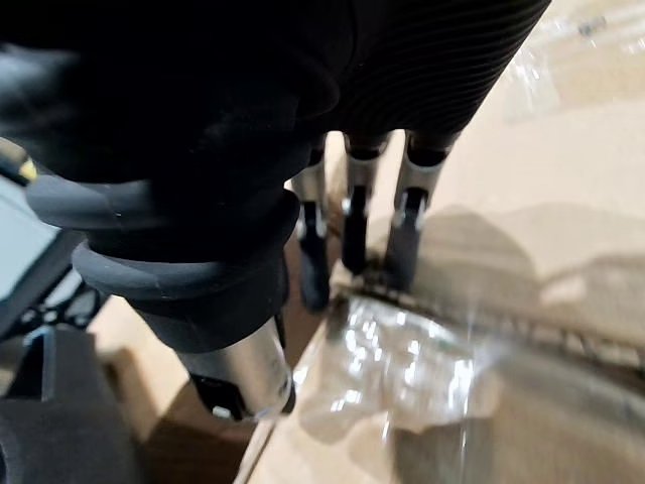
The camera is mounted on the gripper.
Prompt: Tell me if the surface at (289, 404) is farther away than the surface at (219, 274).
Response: Yep

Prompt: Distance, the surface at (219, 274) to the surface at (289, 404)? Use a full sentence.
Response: The distance separating the surface at (219, 274) and the surface at (289, 404) is roughly 61 millimeters.

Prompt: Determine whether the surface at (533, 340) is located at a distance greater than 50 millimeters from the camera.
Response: Yep

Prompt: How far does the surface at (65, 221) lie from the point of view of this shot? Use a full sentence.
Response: The distance between the camera and the surface at (65, 221) comes out to 53 millimeters.

